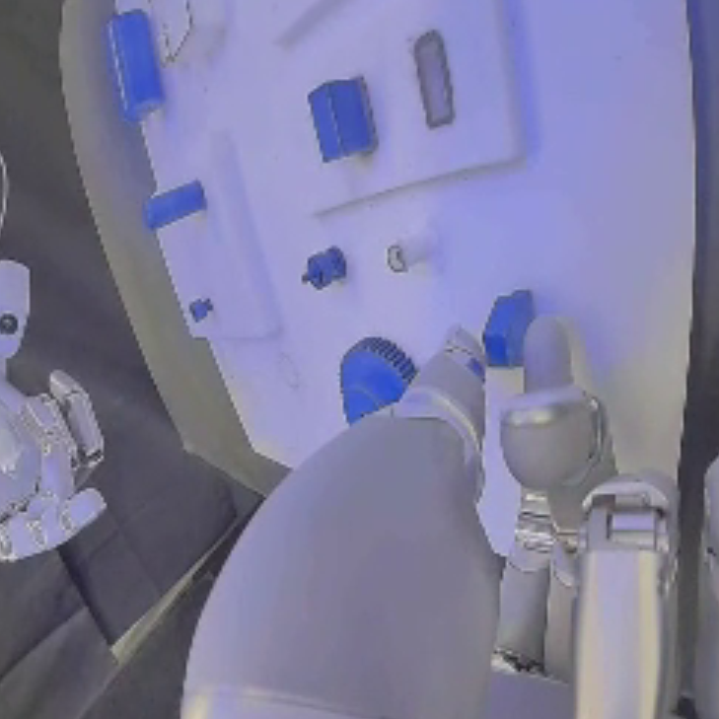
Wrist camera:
The point at [323, 430]: more than 5.5 inches from the lens or not? Yes or no?
=> Yes.
Find the real distance, not the image one, between the point at [584, 255] and the point at [134, 181]. Answer in inches.
=> 18.1
How far is the point at [539, 63] from where the picture was taken in inches?
=> 4.0
